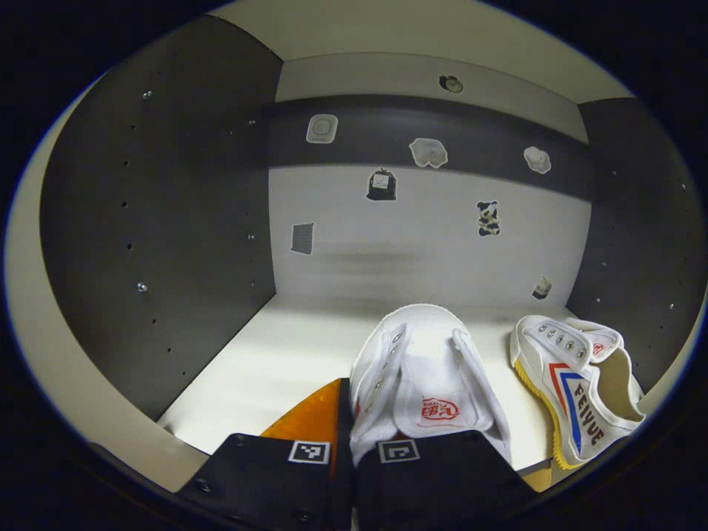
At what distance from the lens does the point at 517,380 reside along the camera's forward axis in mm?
164

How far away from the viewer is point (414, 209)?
28.5 centimetres

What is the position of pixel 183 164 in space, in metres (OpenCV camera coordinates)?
(-0.138, -0.094, 0.136)

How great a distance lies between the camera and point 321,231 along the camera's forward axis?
0.314m

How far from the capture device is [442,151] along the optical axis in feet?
0.812

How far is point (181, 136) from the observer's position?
0.398ft

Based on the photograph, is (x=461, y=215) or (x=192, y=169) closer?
(x=192, y=169)

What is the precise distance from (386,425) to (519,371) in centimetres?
18.0

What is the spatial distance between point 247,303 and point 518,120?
0.466m

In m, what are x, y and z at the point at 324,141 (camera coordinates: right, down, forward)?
(-0.037, -0.179, 0.261)

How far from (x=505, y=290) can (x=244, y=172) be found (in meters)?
0.410

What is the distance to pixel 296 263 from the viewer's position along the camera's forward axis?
338 mm

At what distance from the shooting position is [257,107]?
21.4 cm

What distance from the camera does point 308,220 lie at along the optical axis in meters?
0.308

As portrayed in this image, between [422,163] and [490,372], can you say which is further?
[422,163]

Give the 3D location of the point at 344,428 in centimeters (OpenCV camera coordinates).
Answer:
(-0.4, 7.7, 7.6)

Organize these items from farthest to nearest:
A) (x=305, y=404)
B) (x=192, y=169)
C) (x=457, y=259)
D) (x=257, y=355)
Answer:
(x=457, y=259) → (x=257, y=355) → (x=192, y=169) → (x=305, y=404)

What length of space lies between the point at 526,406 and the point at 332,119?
41.3cm

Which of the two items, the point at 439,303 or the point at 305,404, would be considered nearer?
the point at 305,404

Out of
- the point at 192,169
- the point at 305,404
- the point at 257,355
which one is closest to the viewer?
the point at 305,404

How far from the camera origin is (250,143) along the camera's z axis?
0.749ft

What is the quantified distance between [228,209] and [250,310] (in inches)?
5.84

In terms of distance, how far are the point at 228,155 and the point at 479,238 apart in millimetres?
326
